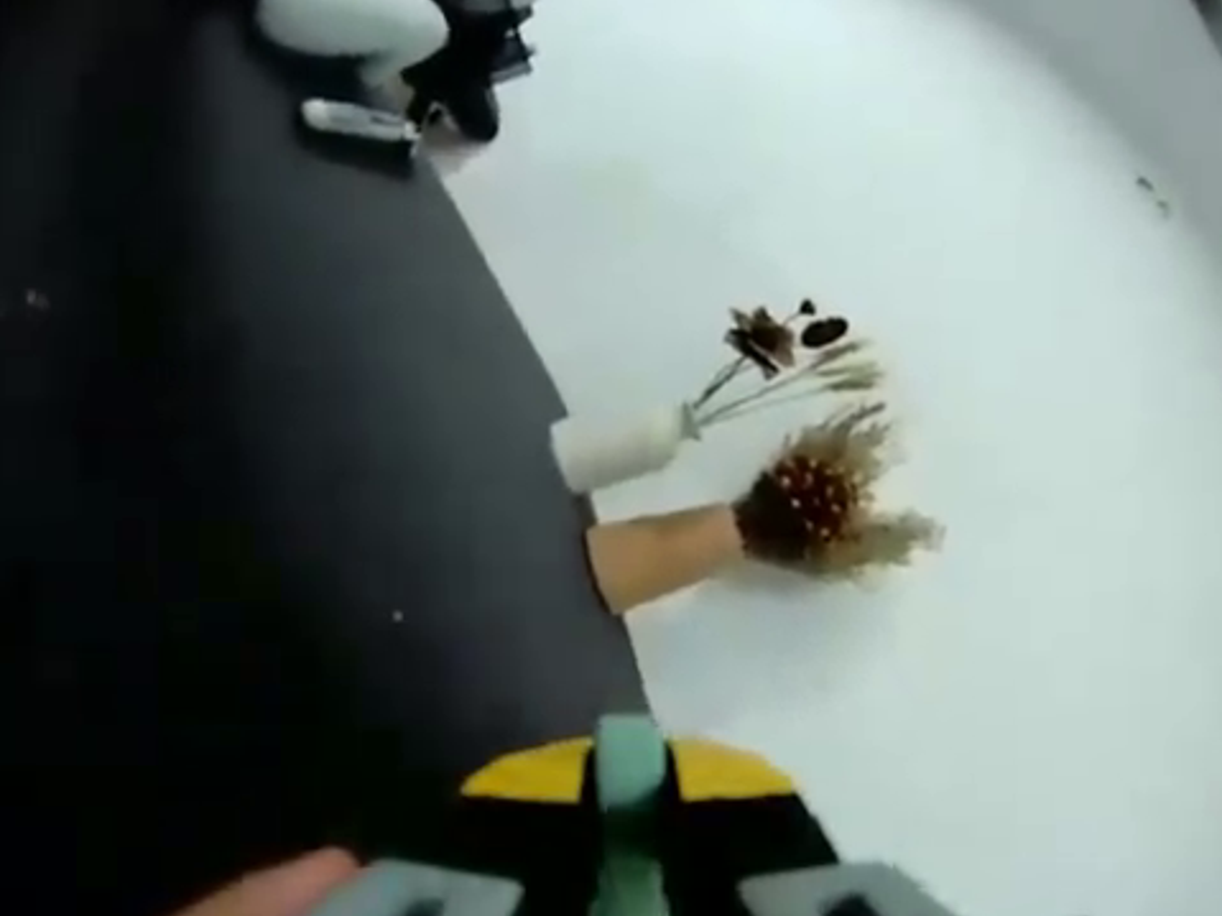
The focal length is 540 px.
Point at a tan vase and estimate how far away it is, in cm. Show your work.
Pixel: (649, 557)
Endpoints: (653, 515), (677, 588)
Apparent size = √((677 - 653)² + (588 - 515)²) = 77 px
Actual size ≈ 7.0 cm
Depth = focal length · actual size / apparent size = 540 · 7.0 / 77 = 49.1 cm
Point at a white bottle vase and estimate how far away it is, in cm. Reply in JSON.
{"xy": [598, 452], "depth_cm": 48.7}
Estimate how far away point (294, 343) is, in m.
0.114
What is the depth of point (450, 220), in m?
0.314
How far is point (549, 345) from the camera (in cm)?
72.6
